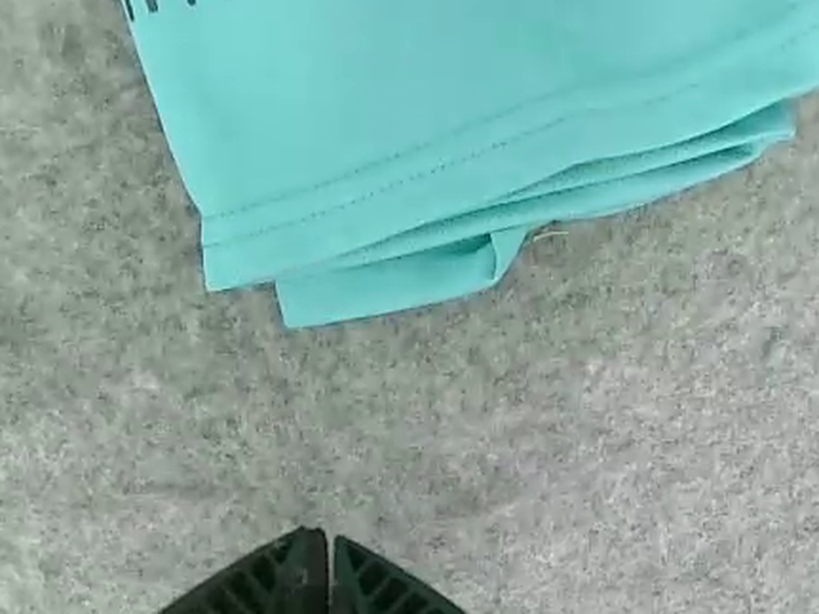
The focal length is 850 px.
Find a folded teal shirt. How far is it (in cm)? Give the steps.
Position in the image: (485, 111)
Endpoints: (168, 143), (772, 143)
Span in pixels = 772 - 168 = 604 px
True span ~ 13.8 cm
Depth = focal length * true span / span in pixels = 850 * 13.8 / 604 = 19.4 cm
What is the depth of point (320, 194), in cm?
19.8
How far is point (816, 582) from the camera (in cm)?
25.8
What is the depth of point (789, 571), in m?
0.257
